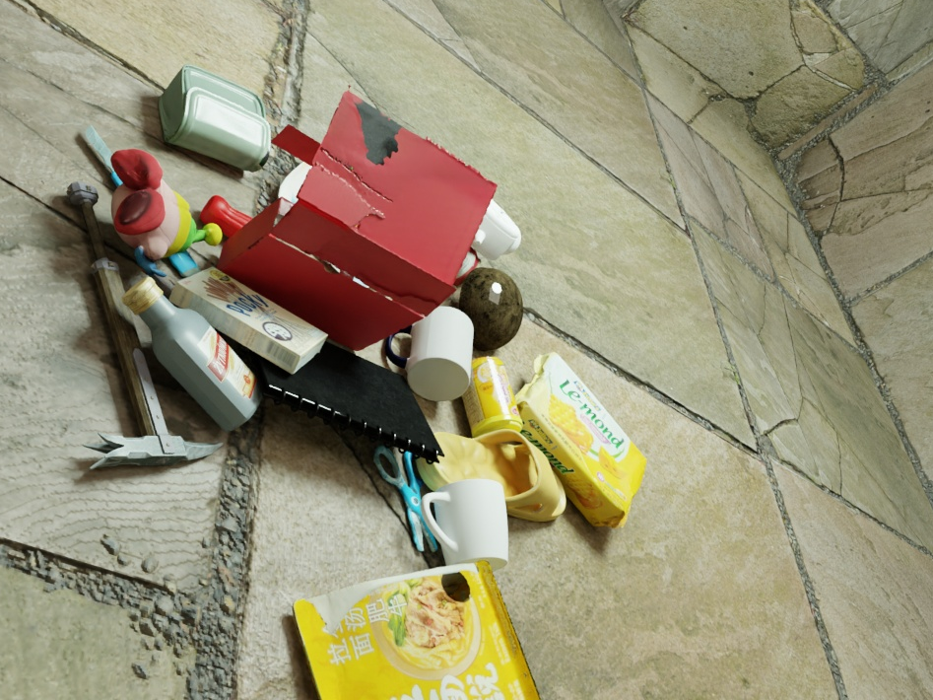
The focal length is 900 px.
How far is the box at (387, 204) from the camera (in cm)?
97.9
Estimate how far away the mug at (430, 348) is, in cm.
115.9
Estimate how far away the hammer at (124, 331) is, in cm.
87.7
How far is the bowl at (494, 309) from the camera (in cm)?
129.0
